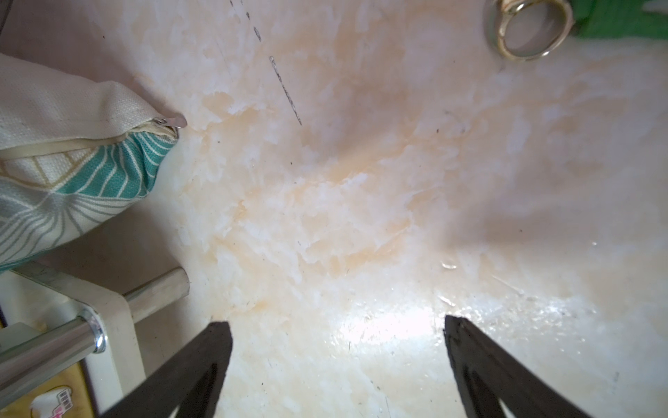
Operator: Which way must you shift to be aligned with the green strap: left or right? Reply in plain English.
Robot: Compared with the jaws, the green strap is off to the right.
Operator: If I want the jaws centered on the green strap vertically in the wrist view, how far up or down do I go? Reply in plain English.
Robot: Seen from the wrist camera, the green strap sits off the gripper axis vertically, at 10.6 cm up.
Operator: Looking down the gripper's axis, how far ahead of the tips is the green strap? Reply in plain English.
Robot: The remaining forward travel before the fingers are even with the green strap is 4.0 cm.
